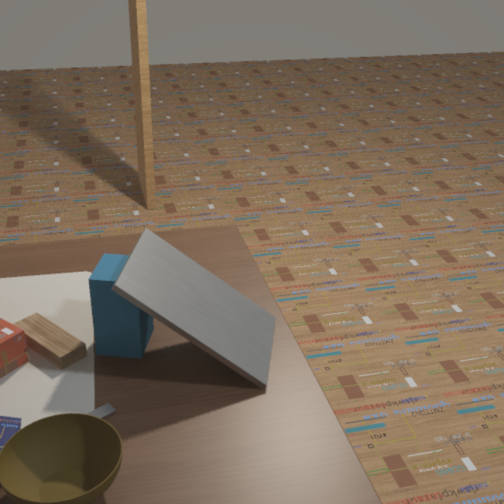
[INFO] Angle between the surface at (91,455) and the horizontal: 41°
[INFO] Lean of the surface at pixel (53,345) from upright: 89°
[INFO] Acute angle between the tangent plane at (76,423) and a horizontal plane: 74°
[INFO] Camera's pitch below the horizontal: 28°
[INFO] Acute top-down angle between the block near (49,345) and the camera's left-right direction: 41°
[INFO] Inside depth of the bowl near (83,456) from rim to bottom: 0.049 m
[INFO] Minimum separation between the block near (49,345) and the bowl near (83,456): 0.149 m
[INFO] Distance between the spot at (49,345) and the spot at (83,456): 0.210 m
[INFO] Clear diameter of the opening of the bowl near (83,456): 0.123 m
